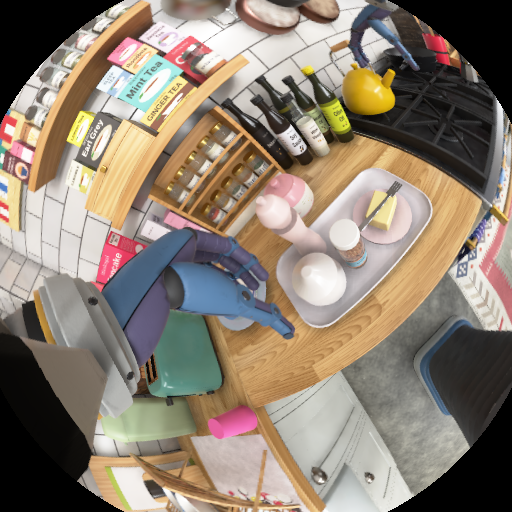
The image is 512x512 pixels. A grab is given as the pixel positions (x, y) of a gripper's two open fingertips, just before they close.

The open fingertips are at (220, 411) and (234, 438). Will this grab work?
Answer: Yes

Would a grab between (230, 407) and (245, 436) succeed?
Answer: No

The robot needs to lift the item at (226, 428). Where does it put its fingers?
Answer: [[220, 411], [235, 438]]

